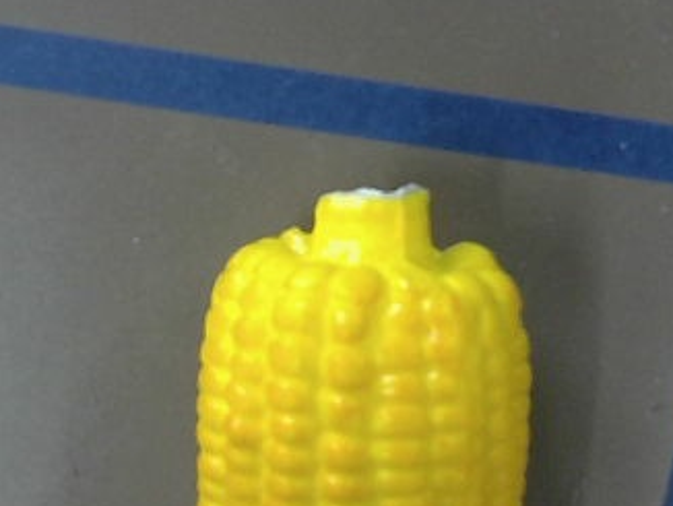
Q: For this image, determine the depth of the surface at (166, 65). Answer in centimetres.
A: Roughly 16.3 cm from the viewpoint.
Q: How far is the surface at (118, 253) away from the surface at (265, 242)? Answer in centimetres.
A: Close to 3.4 cm.
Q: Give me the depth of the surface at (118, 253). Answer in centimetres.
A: Its depth is about 16.6 cm.
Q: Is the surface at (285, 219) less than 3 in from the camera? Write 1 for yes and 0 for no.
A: 0
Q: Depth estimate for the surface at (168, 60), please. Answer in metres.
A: I'd estimate 0.163 m.
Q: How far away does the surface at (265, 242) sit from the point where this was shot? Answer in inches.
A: About 5.7 in.
